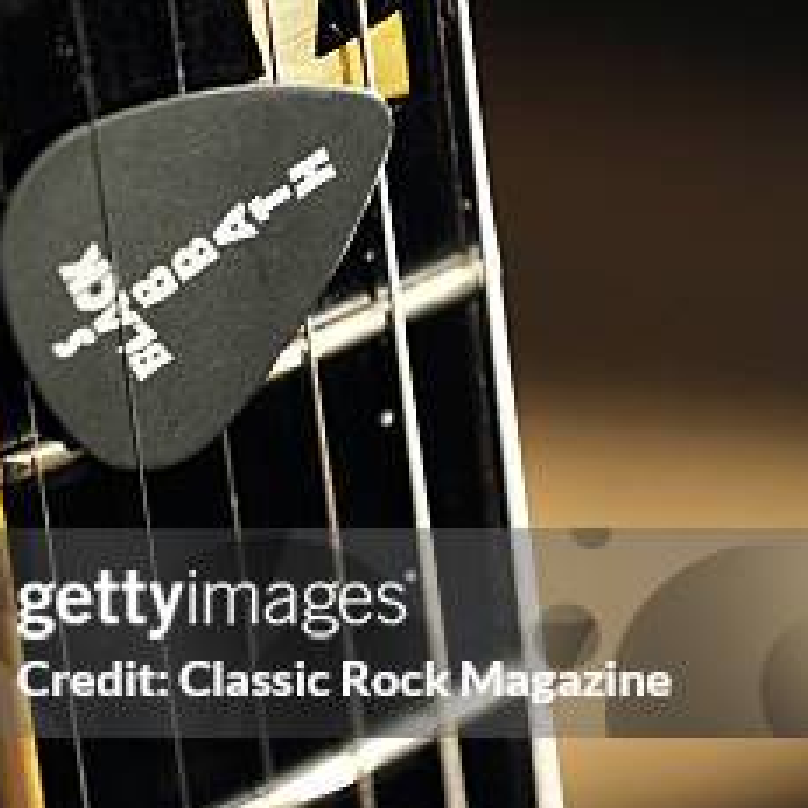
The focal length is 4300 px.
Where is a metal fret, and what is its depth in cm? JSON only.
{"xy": [302, 348], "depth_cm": 31.4}
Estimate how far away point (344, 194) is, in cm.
31.1
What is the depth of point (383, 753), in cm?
33.0
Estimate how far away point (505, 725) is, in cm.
33.4
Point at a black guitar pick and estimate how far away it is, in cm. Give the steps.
Position in the image: (183, 257)
Endpoints: (47, 400), (337, 92)
Size in the image = sqrt((337 - 47)**2 + (400 - 92)**2) = 423 px
Real size ~ 3.0 cm
Depth = focal length * real size / size in the image = 4300 * 3.0 / 423 = 30.5 cm
